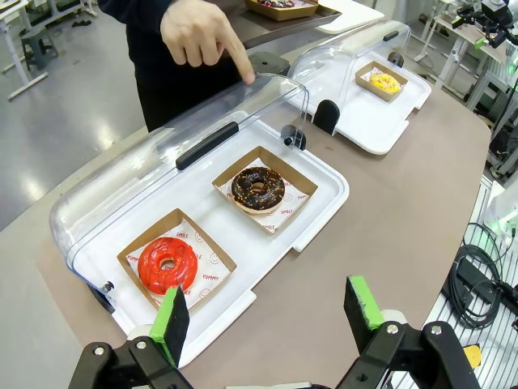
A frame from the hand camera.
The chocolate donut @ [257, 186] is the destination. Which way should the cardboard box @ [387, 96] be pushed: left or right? left
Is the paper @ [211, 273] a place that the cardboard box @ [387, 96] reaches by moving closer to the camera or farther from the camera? closer
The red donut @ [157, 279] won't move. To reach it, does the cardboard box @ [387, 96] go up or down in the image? down
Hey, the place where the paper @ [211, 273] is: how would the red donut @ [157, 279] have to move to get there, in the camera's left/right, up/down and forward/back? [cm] right: 7.3 cm, up: 0.0 cm and forward: 4.6 cm
